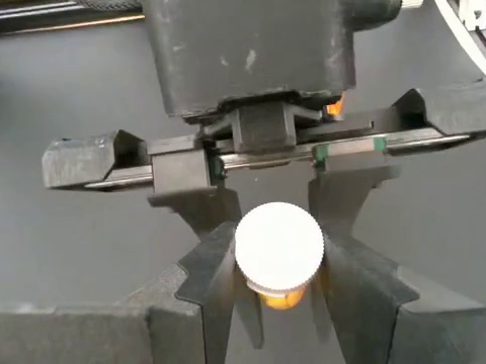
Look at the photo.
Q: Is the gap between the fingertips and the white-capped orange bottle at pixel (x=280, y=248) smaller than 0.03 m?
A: Yes.
